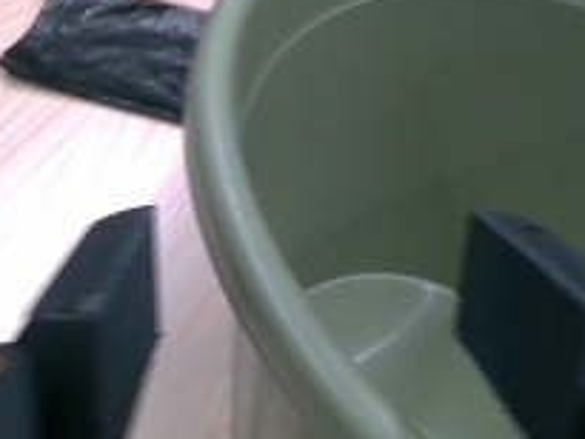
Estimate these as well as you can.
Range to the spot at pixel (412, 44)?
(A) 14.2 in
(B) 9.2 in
(B) 9.2 in

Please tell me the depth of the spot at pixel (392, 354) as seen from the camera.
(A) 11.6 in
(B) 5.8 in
(A) 11.6 in

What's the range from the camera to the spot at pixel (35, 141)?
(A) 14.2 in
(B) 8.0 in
(A) 14.2 in

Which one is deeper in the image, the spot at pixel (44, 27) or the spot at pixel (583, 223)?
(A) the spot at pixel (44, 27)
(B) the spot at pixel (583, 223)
(A) the spot at pixel (44, 27)

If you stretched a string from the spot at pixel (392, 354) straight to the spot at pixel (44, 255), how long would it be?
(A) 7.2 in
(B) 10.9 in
(A) 7.2 in

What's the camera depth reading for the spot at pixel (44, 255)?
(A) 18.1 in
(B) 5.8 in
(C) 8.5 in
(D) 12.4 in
(D) 12.4 in

